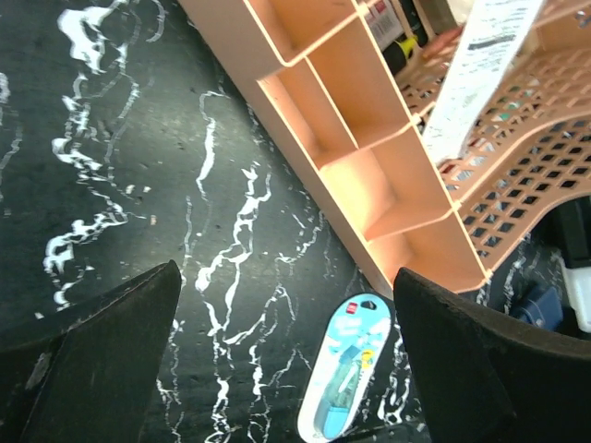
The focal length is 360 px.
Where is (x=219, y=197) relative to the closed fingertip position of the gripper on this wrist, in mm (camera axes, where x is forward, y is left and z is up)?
(145, 54, 41)

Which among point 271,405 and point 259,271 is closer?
point 259,271

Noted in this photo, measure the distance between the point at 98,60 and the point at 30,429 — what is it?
243 millimetres

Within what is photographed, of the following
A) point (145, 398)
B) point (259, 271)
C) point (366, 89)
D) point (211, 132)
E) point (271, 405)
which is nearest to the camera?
point (145, 398)

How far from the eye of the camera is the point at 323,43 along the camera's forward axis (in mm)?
255

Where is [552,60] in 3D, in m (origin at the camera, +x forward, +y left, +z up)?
(0.369, -0.273, 0.169)

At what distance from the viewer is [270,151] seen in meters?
0.305

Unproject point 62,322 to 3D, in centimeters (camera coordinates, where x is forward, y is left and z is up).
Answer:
(8.3, 5.2, -2.3)

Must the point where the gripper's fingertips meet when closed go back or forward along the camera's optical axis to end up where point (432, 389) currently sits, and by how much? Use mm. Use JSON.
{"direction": "back", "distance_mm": 43}

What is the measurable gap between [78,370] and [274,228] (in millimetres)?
244

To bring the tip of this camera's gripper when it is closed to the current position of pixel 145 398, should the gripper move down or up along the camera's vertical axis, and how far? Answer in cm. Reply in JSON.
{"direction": "down", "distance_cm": 3.7}

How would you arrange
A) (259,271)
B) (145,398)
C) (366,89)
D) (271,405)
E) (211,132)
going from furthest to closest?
(271,405), (259,271), (211,132), (366,89), (145,398)

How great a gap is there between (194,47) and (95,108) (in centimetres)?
8.3

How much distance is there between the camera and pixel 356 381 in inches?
14.56

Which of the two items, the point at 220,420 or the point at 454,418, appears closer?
the point at 454,418

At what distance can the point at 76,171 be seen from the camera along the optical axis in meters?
0.249

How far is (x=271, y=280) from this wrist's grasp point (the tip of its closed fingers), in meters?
0.181

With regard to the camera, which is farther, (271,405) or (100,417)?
(271,405)

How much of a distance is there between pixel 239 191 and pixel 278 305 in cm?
11.2

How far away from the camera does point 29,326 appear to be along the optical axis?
8.1 cm

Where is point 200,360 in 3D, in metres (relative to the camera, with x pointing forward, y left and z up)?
(0.312, 0.076, -0.118)

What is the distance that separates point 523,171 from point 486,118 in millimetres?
70

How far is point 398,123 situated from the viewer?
0.257 m

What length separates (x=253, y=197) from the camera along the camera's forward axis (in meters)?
0.306

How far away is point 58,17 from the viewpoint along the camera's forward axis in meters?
0.229

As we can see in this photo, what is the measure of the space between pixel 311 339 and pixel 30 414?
0.309m

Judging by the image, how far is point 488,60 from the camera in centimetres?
25.3
